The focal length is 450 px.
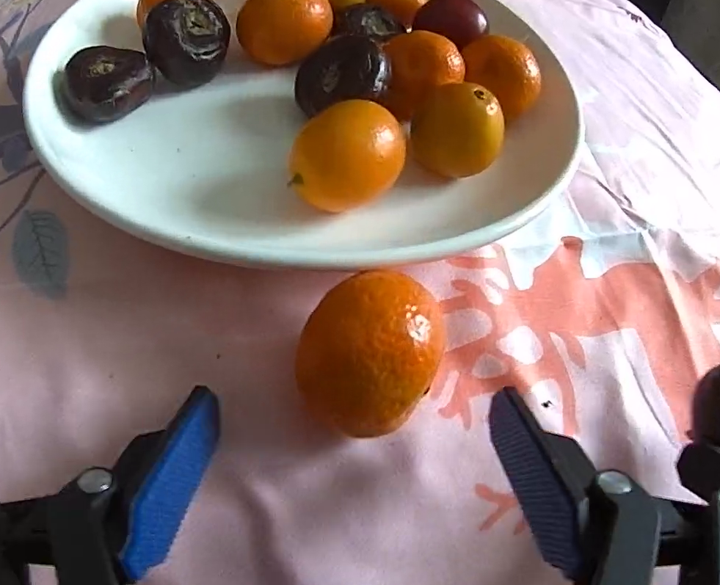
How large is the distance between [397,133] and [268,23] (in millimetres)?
90

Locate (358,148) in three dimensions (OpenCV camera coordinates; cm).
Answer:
(0.0, -4.4, 13.2)

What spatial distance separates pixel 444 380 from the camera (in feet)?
0.470

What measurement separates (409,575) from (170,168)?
0.160 meters

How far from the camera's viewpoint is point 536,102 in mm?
192

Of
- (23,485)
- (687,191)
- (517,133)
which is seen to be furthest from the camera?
(687,191)

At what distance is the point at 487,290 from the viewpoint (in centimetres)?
15.9

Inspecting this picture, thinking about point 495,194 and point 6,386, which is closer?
point 6,386

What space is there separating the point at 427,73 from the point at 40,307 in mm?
171

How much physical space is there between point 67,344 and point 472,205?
0.151m

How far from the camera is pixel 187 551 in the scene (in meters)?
0.105

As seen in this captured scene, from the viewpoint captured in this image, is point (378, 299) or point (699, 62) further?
point (699, 62)

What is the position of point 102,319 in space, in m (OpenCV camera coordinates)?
(-0.085, 0.010, 0.131)

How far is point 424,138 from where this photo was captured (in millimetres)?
155

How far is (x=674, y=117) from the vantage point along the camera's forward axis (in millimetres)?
255

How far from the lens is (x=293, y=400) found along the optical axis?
131 millimetres

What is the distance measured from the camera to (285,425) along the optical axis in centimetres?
12.7

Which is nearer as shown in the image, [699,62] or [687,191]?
[687,191]

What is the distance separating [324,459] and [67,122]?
15.4 cm

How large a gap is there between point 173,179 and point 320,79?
0.068 metres

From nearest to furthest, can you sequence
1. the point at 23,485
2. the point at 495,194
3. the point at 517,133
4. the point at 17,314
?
the point at 23,485
the point at 17,314
the point at 495,194
the point at 517,133

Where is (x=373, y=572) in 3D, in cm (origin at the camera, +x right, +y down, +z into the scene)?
(0.4, 8.0, 11.0)

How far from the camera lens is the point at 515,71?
0.562ft
